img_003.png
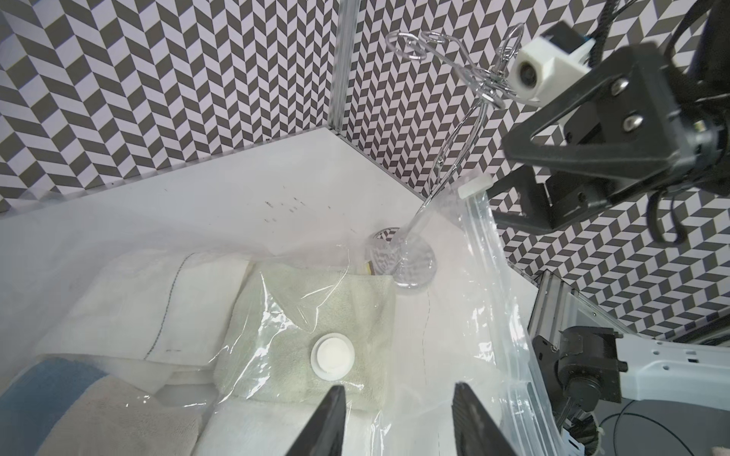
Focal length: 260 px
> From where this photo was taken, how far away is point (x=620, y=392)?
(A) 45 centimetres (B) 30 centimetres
(B) 30 centimetres
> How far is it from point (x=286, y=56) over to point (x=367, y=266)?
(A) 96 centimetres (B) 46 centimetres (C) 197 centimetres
(B) 46 centimetres
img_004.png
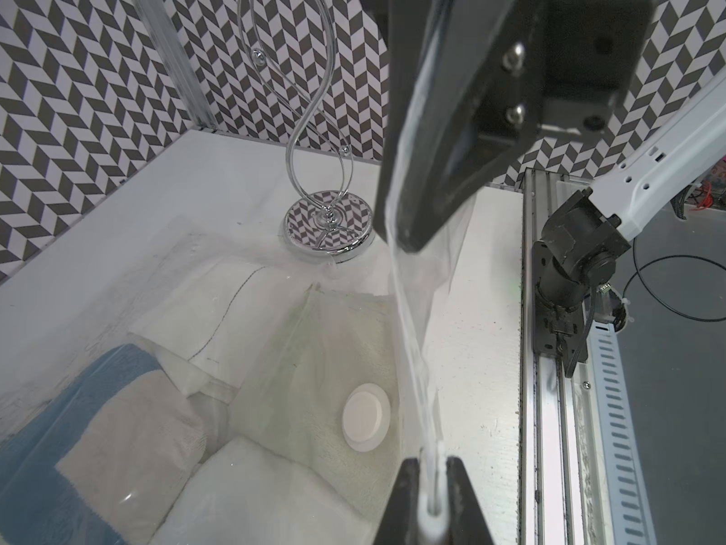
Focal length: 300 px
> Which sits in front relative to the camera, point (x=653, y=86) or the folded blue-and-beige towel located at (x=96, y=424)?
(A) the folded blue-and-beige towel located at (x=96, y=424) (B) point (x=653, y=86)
(A) the folded blue-and-beige towel located at (x=96, y=424)
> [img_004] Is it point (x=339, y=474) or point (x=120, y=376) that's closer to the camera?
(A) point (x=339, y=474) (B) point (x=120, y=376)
(A) point (x=339, y=474)
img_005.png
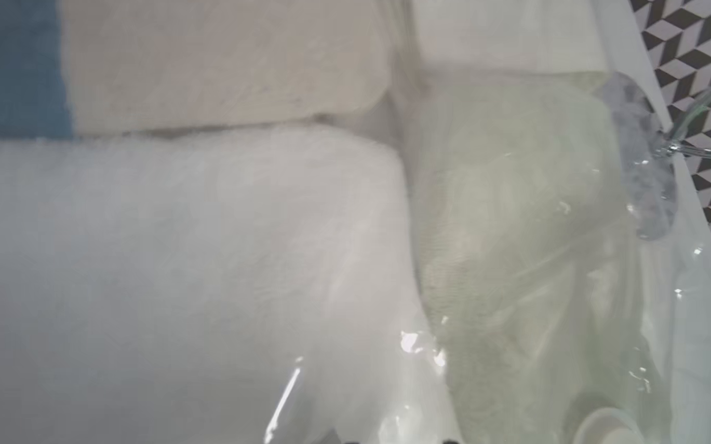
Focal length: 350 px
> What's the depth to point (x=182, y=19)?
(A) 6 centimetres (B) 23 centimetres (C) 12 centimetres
(C) 12 centimetres
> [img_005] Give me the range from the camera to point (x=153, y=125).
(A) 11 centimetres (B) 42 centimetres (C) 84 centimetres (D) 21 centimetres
(A) 11 centimetres
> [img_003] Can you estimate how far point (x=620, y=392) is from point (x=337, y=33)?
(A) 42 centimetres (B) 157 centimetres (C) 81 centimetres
(C) 81 centimetres
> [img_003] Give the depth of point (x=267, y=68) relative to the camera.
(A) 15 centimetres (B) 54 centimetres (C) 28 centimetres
(B) 54 centimetres
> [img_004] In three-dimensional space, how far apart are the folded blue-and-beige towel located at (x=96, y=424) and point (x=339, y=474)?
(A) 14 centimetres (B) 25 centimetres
(B) 25 centimetres
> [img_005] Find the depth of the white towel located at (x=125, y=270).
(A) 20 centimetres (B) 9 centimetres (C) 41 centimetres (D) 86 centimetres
(B) 9 centimetres
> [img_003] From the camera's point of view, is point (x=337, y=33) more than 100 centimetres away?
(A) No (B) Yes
(A) No
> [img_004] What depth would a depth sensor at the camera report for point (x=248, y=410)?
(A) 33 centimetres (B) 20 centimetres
(A) 33 centimetres
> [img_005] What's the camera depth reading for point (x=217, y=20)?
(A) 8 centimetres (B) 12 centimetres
(B) 12 centimetres
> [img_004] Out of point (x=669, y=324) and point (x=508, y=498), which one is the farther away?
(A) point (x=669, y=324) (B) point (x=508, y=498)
(A) point (x=669, y=324)
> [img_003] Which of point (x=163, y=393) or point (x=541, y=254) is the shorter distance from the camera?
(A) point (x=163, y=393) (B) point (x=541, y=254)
(A) point (x=163, y=393)
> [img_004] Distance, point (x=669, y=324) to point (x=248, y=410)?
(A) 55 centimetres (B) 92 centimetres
(A) 55 centimetres
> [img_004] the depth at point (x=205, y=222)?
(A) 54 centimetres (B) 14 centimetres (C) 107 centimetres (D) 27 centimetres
(A) 54 centimetres
